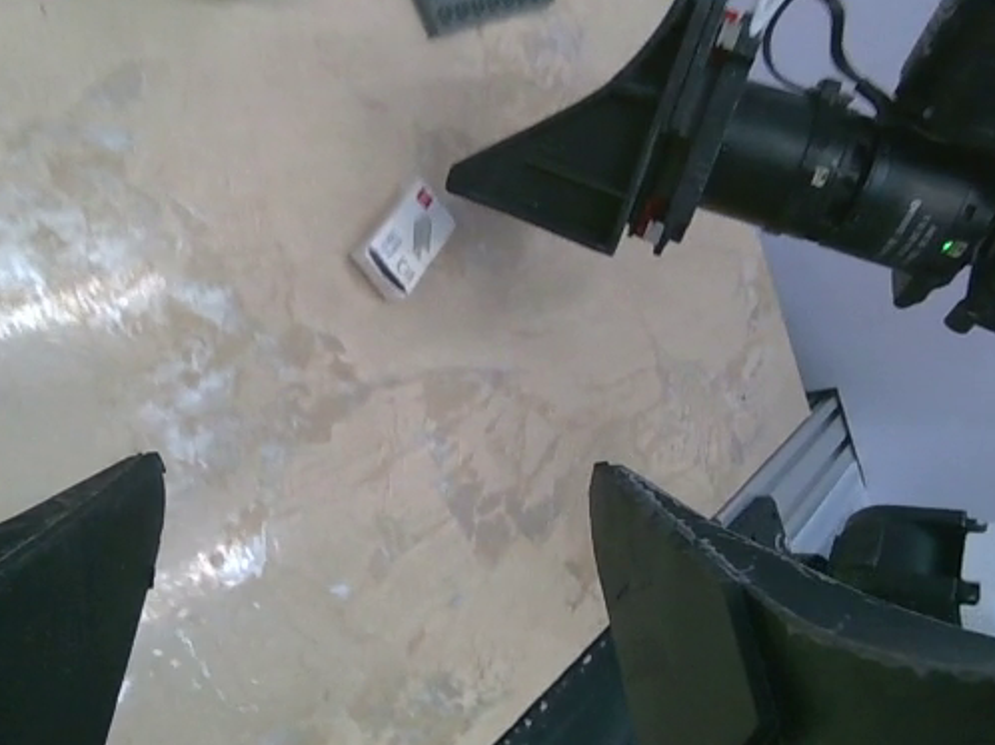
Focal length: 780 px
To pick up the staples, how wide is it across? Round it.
3 centimetres.

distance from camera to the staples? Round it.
36 centimetres.

